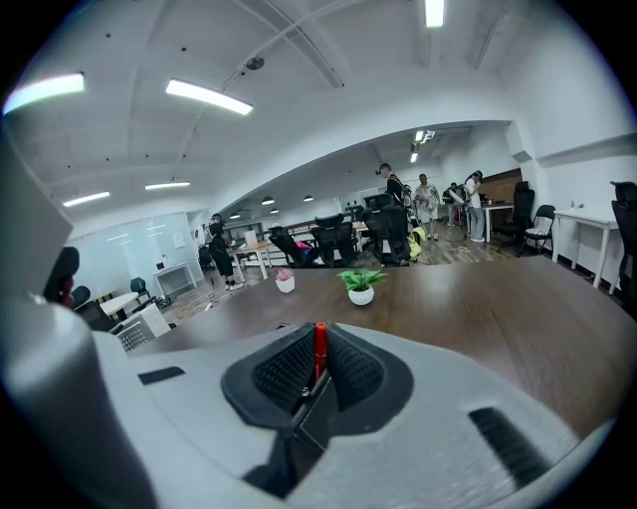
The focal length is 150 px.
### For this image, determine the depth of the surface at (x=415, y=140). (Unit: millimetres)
3287 mm.

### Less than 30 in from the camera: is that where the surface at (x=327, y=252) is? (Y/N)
N.

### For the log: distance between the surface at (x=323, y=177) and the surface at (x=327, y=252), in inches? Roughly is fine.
130 in.

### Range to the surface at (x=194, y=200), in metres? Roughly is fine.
4.19 m.

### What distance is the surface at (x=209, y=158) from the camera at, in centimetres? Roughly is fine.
357 cm.

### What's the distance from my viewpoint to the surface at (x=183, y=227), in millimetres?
3955 mm.

